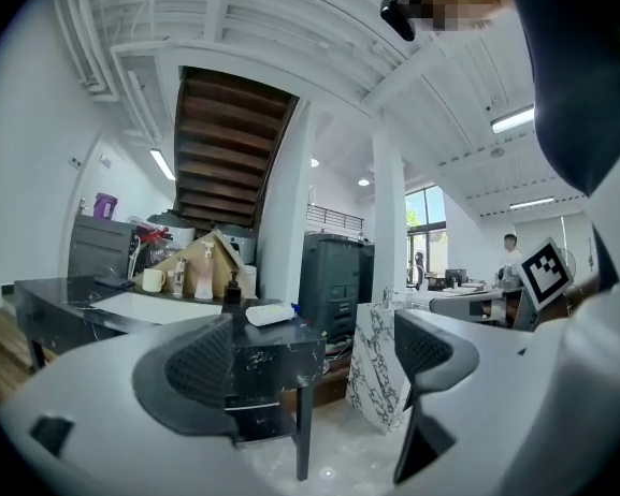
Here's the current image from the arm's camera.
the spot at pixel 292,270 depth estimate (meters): 1.13
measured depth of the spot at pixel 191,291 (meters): 0.67
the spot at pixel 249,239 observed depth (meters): 1.79
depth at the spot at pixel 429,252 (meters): 5.22
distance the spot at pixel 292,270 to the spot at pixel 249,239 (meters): 0.90
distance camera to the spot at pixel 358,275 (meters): 1.48
